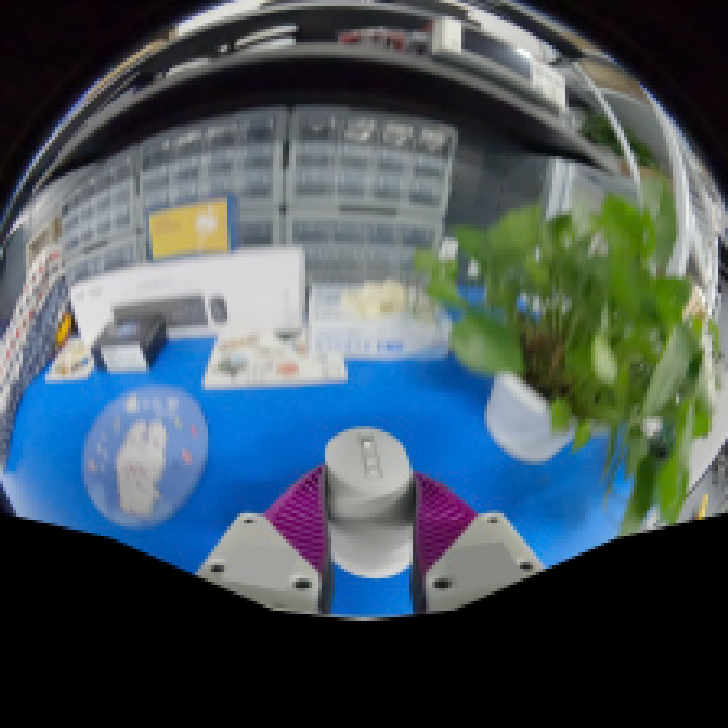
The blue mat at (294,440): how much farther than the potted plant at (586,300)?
The blue mat at (294,440) sits 13.6 cm further back.
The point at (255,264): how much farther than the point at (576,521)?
The point at (255,264) sits 16.3 cm further back.
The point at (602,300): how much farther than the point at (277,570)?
The point at (602,300) sits 9.7 cm further back.
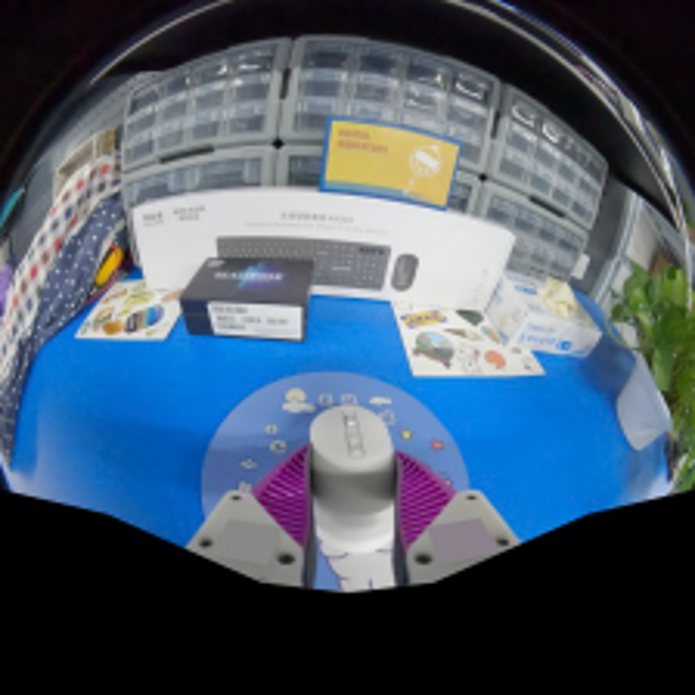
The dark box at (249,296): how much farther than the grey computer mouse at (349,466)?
The dark box at (249,296) sits 13.8 cm further back.
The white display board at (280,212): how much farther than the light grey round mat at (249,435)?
The white display board at (280,212) sits 7.4 cm further back.
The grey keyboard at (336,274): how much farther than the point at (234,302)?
The grey keyboard at (336,274) sits 8.4 cm further back.
